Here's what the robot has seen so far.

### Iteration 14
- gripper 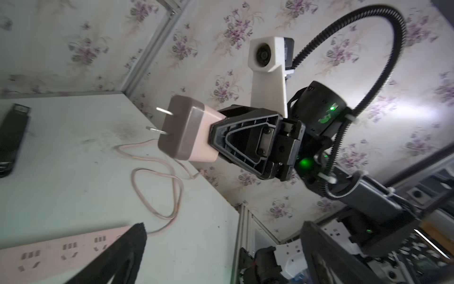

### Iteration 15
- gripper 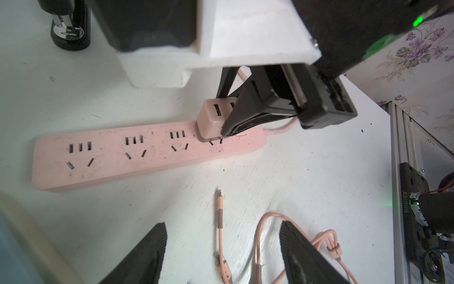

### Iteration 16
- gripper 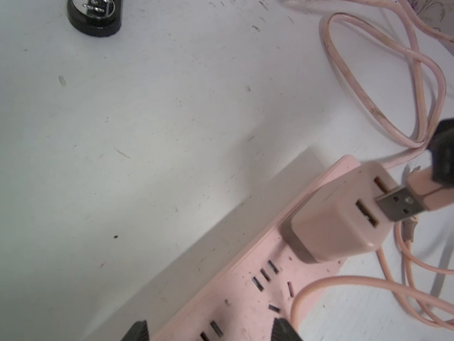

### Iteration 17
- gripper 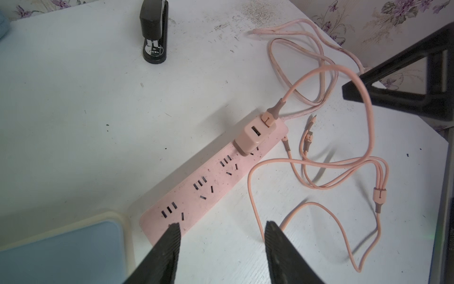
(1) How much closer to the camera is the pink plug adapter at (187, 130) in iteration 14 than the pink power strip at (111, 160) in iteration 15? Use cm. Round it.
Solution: 3
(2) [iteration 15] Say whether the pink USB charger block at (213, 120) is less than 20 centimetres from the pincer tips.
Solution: Yes
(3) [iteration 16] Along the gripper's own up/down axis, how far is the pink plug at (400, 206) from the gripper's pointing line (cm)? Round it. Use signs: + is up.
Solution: +4
